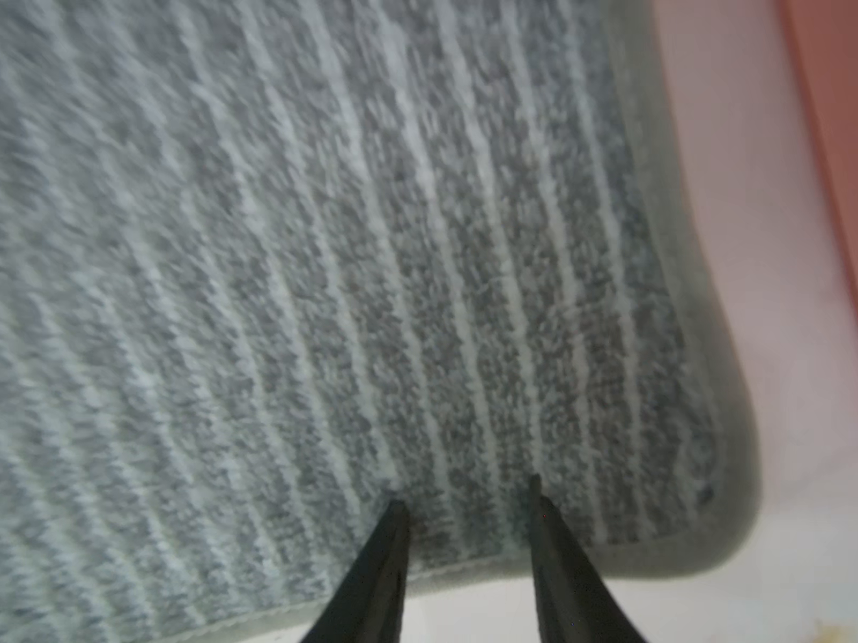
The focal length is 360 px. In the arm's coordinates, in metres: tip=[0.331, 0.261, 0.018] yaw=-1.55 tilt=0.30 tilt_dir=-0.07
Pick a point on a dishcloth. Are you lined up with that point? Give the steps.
Dishcloth: at (346, 250)
Spot straight below the gripper: (467, 512)
Offset right in the picture ≈ -0.030 m
Offset up in the picture ≈ 0.066 m
Picture right, in the arm's axes = (cos(yaw), sin(yaw)) = (cos(-1.55), sin(-1.55)) = (0.021, -1.000)
Picture up, in the arm's axes = (-sin(yaw), cos(yaw)) = (1.000, 0.021)
Move = offset right × picture right + offset up × picture up = -0.030 × (0.021, -1.000) + 0.066 × (1.000, 0.021) = (0.065, 0.031) m
Goal = tip + move = (0.331, 0.261) + (0.065, 0.031) = (0.396, 0.292) m
Distance to move = √(0.065² + 0.031²) = 0.072 m
Lined up (within 0.02 m)? 0.072 ≥ 0.02, so no
